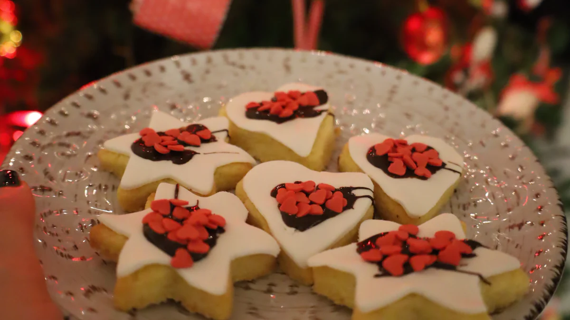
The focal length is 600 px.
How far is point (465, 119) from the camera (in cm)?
34.5
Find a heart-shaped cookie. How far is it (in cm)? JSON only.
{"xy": [302, 215], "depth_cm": 26.7}
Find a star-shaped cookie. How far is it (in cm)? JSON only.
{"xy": [418, 273], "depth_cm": 24.4}
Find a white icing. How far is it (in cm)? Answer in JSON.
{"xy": [418, 282], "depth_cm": 24.1}
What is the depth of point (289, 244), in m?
0.26
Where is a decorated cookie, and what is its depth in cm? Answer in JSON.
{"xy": [174, 159], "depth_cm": 29.5}
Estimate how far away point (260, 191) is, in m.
0.28
